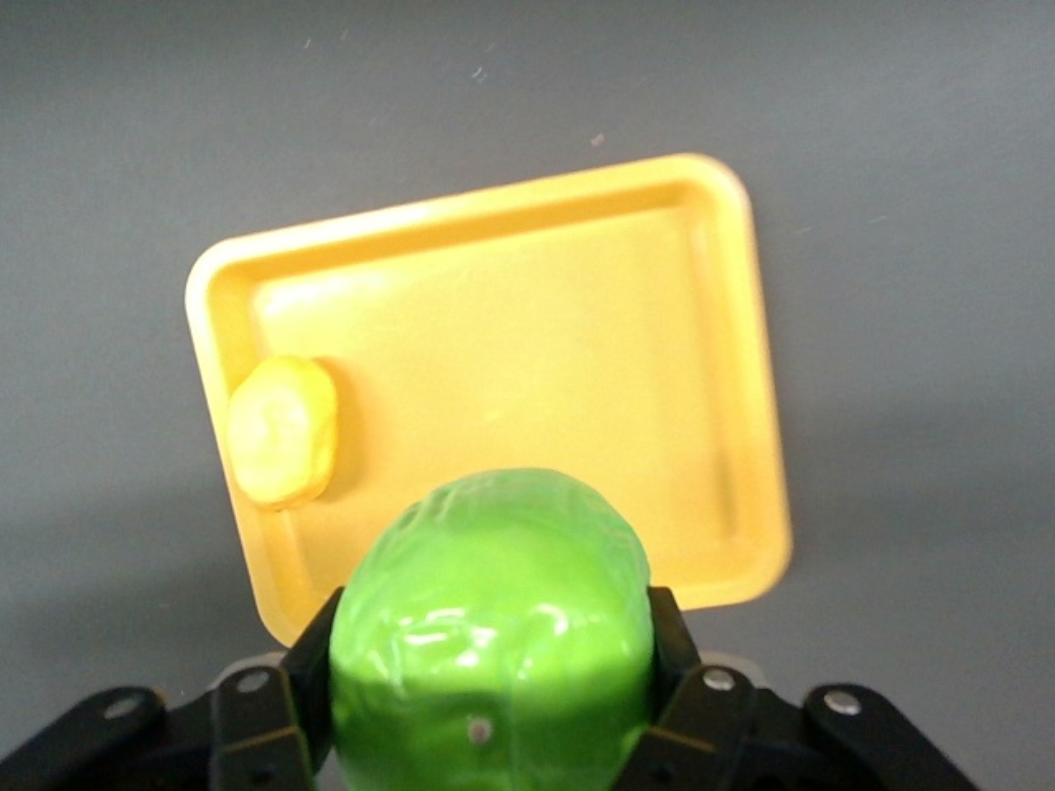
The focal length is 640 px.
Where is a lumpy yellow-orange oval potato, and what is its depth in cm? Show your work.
Location: (284, 407)
Opposite edges: (281, 356), (281, 508)
Size in pixels = 508 - 356 = 152 px
True size ~ 8.5 cm
Depth = focal length * true size / size in pixels = 640 * 8.5 / 152 = 35.8 cm
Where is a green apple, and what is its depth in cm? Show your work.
Location: (492, 635)
Opposite edges: (333, 630), (651, 630)
Size in pixels = 651 - 333 = 318 px
True size ~ 6.4 cm
Depth = focal length * true size / size in pixels = 640 * 6.4 / 318 = 12.9 cm
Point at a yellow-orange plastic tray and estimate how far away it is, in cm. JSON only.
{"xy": [566, 322], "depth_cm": 38.7}
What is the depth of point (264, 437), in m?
0.340
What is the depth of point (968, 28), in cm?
35.8
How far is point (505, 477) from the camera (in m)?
0.159
